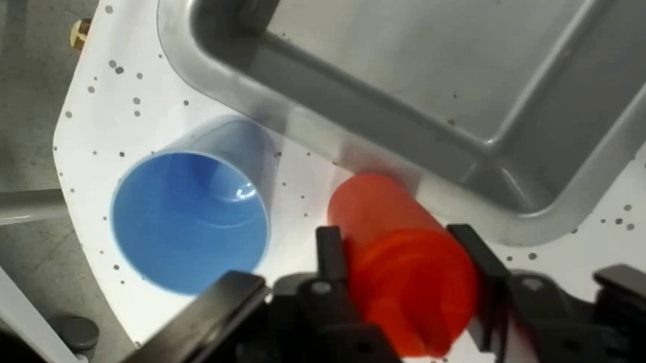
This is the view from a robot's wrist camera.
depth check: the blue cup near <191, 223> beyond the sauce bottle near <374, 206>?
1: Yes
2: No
1

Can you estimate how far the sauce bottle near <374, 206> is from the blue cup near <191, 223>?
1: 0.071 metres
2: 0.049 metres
1

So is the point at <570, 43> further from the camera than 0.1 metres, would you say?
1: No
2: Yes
2

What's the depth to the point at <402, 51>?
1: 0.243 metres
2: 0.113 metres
1

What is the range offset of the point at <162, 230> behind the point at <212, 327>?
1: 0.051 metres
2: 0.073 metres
2

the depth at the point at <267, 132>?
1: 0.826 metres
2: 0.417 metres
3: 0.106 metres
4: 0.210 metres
4

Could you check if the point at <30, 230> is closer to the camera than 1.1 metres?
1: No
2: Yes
2

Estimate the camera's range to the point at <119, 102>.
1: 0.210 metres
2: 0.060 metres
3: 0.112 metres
1

